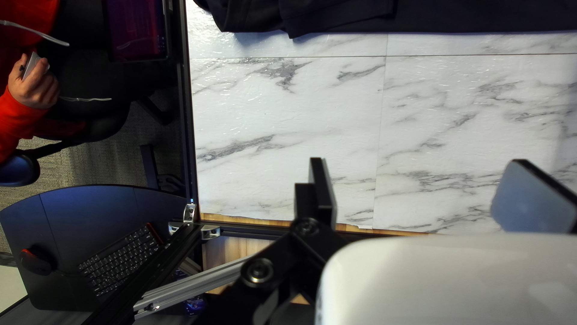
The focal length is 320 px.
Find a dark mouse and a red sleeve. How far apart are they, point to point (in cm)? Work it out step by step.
Dark mouse: pixel (33, 262), depth ≈ 92.3 cm
Red sleeve: pixel (21, 116), depth ≈ 70.3 cm
Gap in the image plane ≈ 41.6 cm
Depth gap = 92.3 − 70.3 = 22.0 cm
Straight-line distance = √(gap in the image plane² + depth gap²) = √(41.6² + 22.0²) = 47.1 cm
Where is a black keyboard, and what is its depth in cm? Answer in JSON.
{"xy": [107, 269], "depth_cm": 88.3}
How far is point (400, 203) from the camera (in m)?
0.51
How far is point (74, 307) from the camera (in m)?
0.97
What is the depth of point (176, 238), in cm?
52.3
